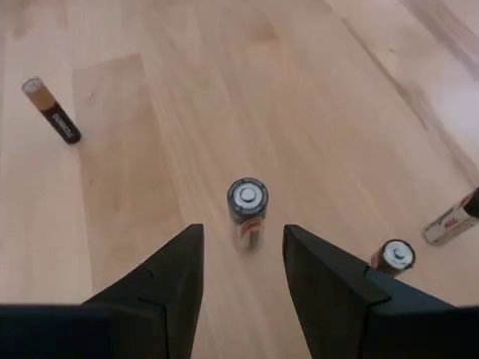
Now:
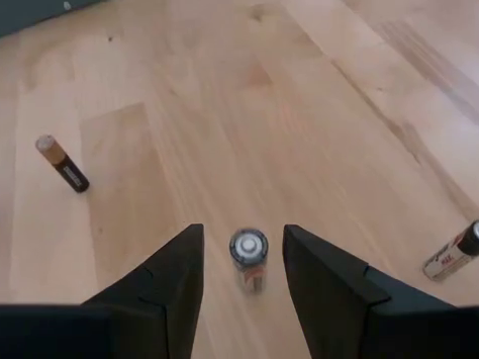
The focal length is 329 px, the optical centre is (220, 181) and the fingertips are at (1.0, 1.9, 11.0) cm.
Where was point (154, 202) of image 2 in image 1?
[148, 157]
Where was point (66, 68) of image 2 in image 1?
[57, 14]
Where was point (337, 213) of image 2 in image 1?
[338, 175]
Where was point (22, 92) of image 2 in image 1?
[10, 39]
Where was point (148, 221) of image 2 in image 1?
[141, 176]
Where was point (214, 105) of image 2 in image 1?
[216, 60]
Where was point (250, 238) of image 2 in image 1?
[250, 188]
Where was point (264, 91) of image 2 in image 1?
[269, 47]
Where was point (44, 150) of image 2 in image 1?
[31, 93]
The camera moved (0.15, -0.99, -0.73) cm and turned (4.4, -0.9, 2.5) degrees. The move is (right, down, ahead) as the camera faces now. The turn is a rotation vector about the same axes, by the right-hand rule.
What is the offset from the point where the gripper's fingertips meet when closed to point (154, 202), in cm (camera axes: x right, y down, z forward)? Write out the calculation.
Match in image 1: (148, 157)
Lens distortion: small
Corrected for the turn = (148, 157) rotated by (-4.4, 0.9, -2.5) degrees = (153, 185)
Shift in y = 185 − 202 = -17 px
Pixels from centre = 185 − 181 = 4 px
Depth = (focal length × move down − pixels from centre × move ahead) ÷ shift = (329 × (-0.99) − 4 × (-0.73)) ÷ (-17) = (-325.71 − (-2.92)) ÷ (-17) = -322.79 ÷ (-17) = 19.0 cm
Right of the camera = (x − centre x) × depth ÷ focal length = (154 − 220) × 19.0 ÷ 329 = -3.8 cm
Down from the camera = (y − centre y) × depth ÷ focal length = (202 − 181) × 19.0 ÷ 329 = 1.2 cm
Offset = (right, down, depth) − fingertips = (-3.8, 1.2, 19.0) − (1.0, 1.9, 11.0) = (-4.8, -0.7, 8.0) cm
Between the fingers? no
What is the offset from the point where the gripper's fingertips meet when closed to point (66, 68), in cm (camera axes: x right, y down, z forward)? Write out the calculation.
Match in image 1: (57, 14)
Lens distortion: small
Corrected for the turn = (57, 14) rotated by (-4.4, 0.9, -2.5) degrees = (62, 52)
Shift in y = 52 − 68 = -16 px
Pixels from centre = 52 − 181 = -129 px
Depth = (focal length × move down − pixels from centre × move ahead) ÷ shift = (329 × (-0.99) − (-129) × (-0.73)) ÷ (-16) = (-325.71 − 94.17) ÷ (-16) = -419.88 ÷ (-16) = 26.2 cm
Right of the camera ≈ -12.4 cm
Down from the camera ≈ -9.1 cm
Offset = (right, down, depth) − fingertips = (-12.4, -9.1, 26.2) − (1.0, 1.9, 11.0) = (-13.4, -11.0, 15.2) cm
Between the fingers? no
